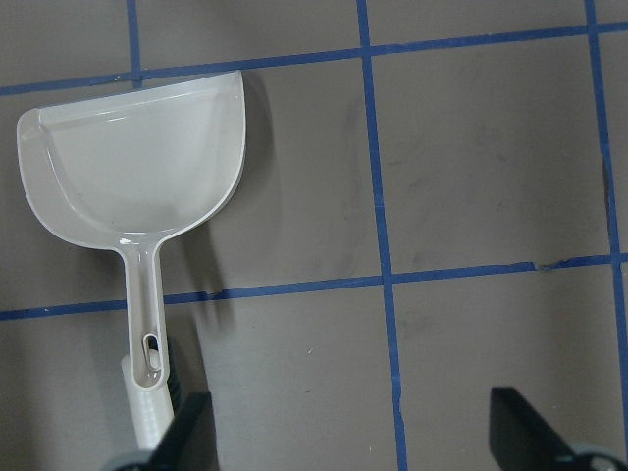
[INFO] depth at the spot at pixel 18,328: 18.9 inches
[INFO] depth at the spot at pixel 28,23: 18.7 inches
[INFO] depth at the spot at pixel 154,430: 16.6 inches
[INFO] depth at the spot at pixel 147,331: 16.1 inches
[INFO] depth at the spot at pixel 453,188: 18.5 inches
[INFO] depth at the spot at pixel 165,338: 16.1 inches
